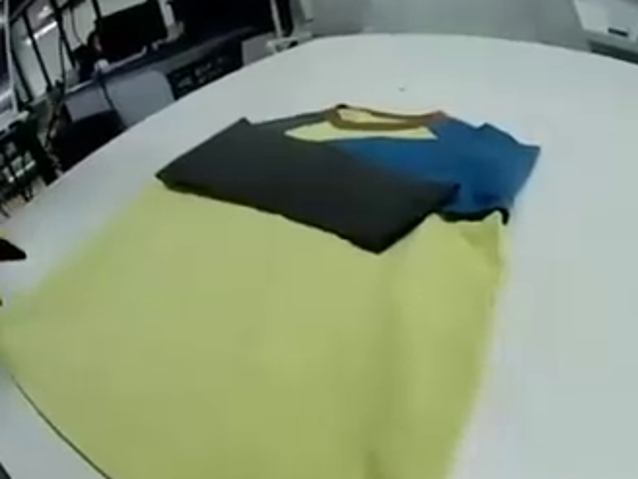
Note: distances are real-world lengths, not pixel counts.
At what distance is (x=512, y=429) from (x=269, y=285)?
0.160m

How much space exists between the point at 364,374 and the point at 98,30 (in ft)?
9.596

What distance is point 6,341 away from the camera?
262 mm

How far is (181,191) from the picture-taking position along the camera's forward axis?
0.392 metres

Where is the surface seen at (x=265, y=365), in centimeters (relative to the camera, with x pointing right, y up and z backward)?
(-2.7, -6.3, -19.8)

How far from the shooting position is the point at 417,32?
8.057 feet

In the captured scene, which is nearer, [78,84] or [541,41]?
[541,41]

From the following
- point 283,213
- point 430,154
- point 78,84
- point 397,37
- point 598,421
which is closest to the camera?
point 598,421

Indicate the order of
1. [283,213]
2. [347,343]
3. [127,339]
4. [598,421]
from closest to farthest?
[598,421]
[347,343]
[127,339]
[283,213]

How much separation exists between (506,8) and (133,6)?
241.7 centimetres

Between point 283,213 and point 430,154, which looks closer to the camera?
point 283,213

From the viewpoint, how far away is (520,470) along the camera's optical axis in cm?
12.9

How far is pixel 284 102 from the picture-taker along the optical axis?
22.90 inches

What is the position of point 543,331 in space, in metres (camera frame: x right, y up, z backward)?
(0.115, -0.043, -0.183)

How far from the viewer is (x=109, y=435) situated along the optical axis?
0.176m

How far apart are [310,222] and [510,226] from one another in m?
0.140

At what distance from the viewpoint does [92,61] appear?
2.324 metres

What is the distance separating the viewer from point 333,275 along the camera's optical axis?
0.805ft

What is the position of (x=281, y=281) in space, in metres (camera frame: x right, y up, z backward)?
(-0.023, -0.025, -0.250)

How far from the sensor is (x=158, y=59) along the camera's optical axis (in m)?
2.107

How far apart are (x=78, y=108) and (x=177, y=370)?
2.852 meters

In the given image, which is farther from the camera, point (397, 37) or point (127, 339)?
point (397, 37)

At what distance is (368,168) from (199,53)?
2209 millimetres
